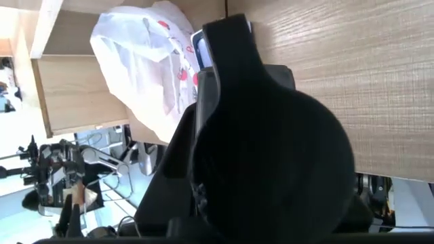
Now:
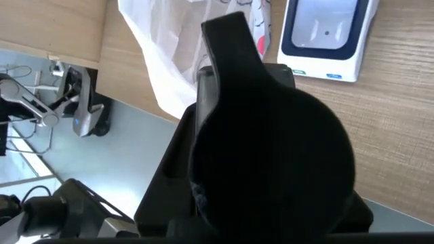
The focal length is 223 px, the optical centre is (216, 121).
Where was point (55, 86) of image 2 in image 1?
[121, 141]
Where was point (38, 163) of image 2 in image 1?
[128, 206]
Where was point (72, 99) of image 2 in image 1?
[133, 148]
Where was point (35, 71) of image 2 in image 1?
[105, 134]
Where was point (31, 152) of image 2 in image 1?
[121, 198]
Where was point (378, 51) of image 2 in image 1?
[265, 57]
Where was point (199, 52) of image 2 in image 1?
[176, 93]
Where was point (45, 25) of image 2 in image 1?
[87, 108]
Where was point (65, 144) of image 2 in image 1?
[141, 185]
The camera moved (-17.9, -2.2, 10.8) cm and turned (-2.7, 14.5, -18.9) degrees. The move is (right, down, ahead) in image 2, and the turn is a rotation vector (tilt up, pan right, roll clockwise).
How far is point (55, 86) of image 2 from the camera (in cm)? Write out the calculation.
Same point in image 1: (121, 141)
Lens distortion: small
Corrected for the turn = (121, 141) rotated by (2.7, -14.5, 18.9) degrees = (46, 86)
Parallax in x = 46 − 55 = -9 px, too small to triangulate
Estimated depth ≈ 229.6 cm
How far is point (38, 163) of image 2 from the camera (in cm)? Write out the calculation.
Same point in image 1: (128, 206)
Lens distortion: small
Corrected for the turn = (128, 206) rotated by (2.7, -14.5, 18.9) degrees = (30, 159)
Parallax in x = 30 − 38 = -8 px, too small to triangulate
Estimated depth ≈ 257.7 cm
